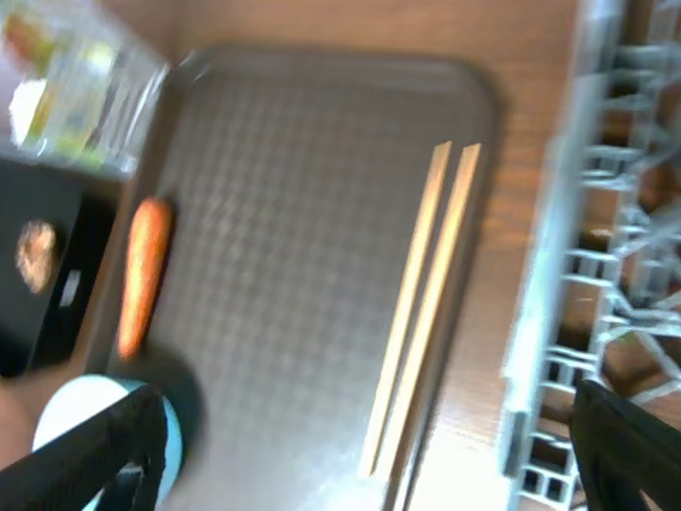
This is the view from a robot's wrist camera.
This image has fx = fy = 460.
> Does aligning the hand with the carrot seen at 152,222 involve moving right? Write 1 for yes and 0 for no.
0
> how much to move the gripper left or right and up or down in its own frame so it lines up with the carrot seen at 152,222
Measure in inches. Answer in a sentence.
Aligning the claw with the carrot seen at 152,222 in the gripper frame takes 7.3 in to the left and 2.5 in down.
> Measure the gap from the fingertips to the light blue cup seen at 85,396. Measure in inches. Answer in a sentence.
The straight-line distance between the gripper tips and the light blue cup seen at 85,396 is 13.7 in.
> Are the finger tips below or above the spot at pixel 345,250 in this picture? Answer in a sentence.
In the picture, the finger tips are below the spot at pixel 345,250.
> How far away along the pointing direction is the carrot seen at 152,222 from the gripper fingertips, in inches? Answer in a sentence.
Moving straight along its axis, the tool tip reaches the level of the carrot seen at 152,222 after 11.2 in.
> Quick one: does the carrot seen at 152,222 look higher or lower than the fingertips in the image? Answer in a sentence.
In the image, the carrot seen at 152,222 appears higher than the fingertips.
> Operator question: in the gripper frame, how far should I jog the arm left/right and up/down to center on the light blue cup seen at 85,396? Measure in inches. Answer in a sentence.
The in-plane displacement from the gripper axis to the light blue cup seen at 85,396 amounts to 8.8 in to the left and 6.9 in down.
